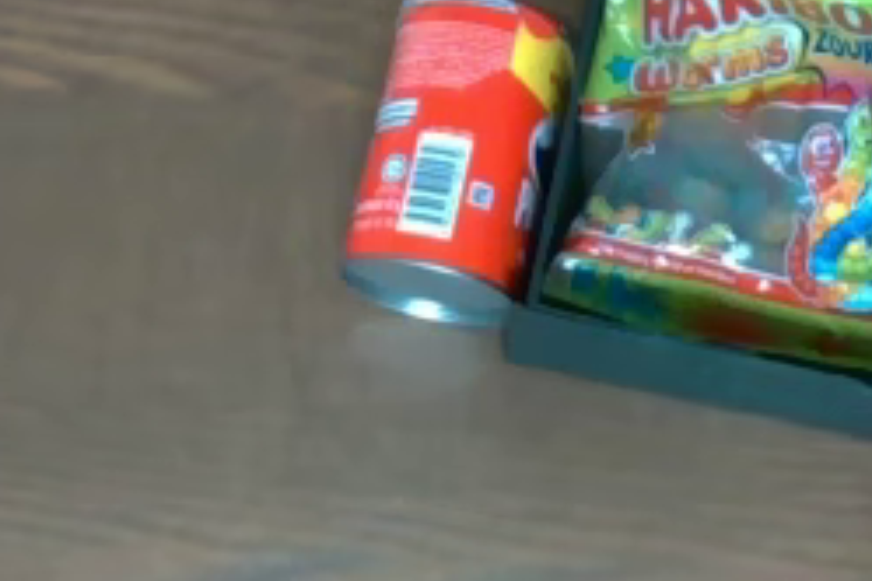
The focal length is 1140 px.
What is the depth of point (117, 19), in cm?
46.0
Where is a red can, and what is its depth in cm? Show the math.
Position in the image: (481, 57)
Endpoints: (375, 136), (542, 175)
Size in the image = √((542 − 375)² + (175 − 136)²) = 171 px
True size ≈ 6.1 cm
Depth = focal length × true size ÷ size in the image = 1140 × 6.1 ÷ 171 = 40.7 cm
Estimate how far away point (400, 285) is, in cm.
41.7
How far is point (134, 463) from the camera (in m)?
0.438
